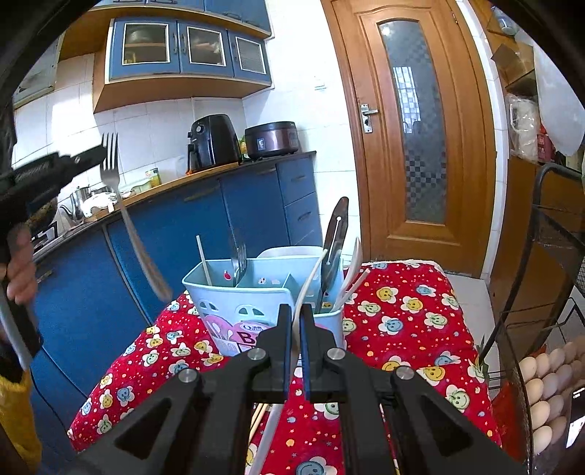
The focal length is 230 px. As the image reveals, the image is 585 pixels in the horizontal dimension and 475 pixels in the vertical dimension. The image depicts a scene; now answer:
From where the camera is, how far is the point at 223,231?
85.7cm

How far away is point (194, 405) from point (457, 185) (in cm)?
139.2

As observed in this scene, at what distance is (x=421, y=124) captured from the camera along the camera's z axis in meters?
0.933

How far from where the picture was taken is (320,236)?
63.07 inches

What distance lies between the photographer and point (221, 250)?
0.866 m

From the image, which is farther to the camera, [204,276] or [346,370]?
[204,276]

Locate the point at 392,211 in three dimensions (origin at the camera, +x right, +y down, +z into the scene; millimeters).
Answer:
(611, -264, 1277)

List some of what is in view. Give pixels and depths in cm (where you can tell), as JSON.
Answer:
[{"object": "metal fork", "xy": [121, 204]}, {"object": "air fryer", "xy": [212, 142], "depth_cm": 91.5}, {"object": "black wire rack", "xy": [525, 259]}, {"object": "red flowered tablecloth", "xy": [402, 328], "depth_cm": 29.8}, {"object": "wooden door", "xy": [412, 146], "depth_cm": 102.6}, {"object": "white plastic fork", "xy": [297, 319], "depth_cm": 11.8}]

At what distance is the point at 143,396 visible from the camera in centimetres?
22.8

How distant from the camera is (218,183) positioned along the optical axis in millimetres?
802

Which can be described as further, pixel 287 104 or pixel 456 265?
pixel 287 104

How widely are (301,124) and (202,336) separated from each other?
1386 mm

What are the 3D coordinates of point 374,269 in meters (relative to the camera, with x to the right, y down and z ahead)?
(0.163, 0.030, 0.426)

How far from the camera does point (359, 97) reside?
3.366 feet

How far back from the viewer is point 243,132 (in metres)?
1.488

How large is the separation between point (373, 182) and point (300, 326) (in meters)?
1.328

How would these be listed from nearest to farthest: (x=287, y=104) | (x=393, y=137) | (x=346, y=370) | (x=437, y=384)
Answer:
(x=346, y=370) < (x=437, y=384) < (x=393, y=137) < (x=287, y=104)

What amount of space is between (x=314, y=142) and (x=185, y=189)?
959 mm
